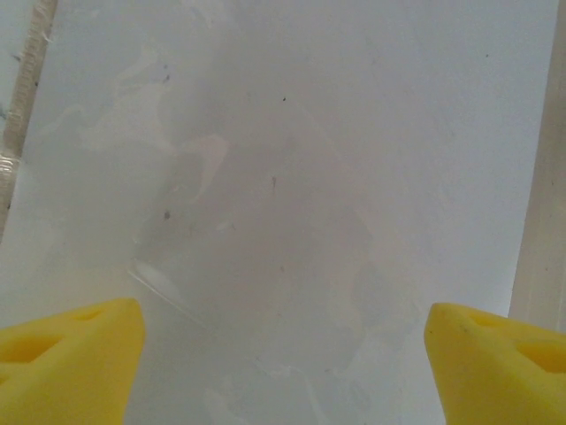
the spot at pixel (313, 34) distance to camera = 4.9 in.
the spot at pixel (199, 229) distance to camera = 4.3 in.
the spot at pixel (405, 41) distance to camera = 5.6 in.
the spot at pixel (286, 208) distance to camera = 4.8 in.
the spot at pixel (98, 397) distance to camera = 2.9 in.
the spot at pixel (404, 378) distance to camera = 5.8 in.
